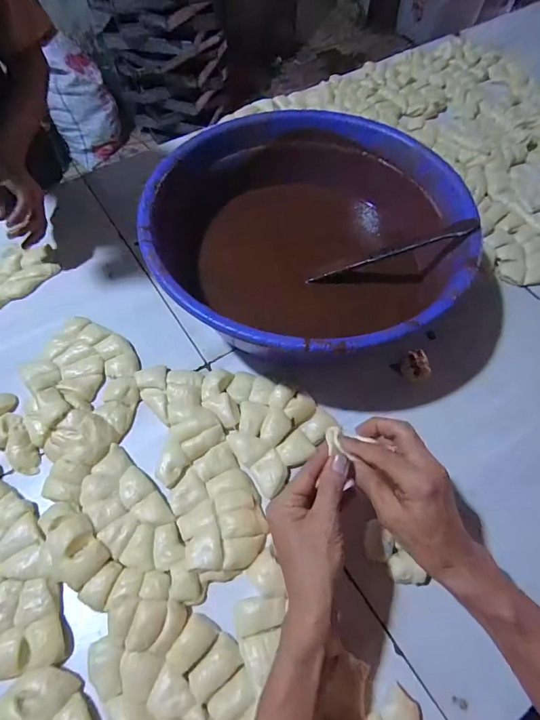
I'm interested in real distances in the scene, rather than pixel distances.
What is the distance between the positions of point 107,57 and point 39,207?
81.48 inches

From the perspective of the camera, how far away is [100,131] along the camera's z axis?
2157 mm

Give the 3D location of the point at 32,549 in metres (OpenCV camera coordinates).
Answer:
(-0.254, 0.203, 0.425)

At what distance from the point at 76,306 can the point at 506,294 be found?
26.76 inches

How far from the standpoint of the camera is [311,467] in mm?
366

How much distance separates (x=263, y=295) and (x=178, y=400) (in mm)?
196

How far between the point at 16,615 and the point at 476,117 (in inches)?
43.63

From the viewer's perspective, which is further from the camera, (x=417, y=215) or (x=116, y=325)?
(x=116, y=325)

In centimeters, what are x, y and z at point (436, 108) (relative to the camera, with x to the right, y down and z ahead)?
(35.0, -52.9, 83.7)

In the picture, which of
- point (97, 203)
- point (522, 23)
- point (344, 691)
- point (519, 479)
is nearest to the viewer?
point (344, 691)

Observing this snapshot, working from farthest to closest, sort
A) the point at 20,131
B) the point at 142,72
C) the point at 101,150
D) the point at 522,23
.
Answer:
1. the point at 101,150
2. the point at 142,72
3. the point at 522,23
4. the point at 20,131

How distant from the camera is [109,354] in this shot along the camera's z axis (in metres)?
0.56

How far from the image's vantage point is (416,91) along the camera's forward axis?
872 mm

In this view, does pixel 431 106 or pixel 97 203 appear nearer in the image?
pixel 97 203

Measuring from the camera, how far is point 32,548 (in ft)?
1.40

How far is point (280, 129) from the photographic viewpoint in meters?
0.62

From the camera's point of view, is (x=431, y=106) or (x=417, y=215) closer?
(x=417, y=215)

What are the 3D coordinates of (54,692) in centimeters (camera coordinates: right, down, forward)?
(-19.8, 30.6, 36.5)

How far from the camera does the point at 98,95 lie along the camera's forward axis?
2.06 metres

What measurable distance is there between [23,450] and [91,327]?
0.609 ft

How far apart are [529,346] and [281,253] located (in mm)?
388

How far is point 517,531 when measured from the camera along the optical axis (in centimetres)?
54.8

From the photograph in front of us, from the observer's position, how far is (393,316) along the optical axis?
0.54m
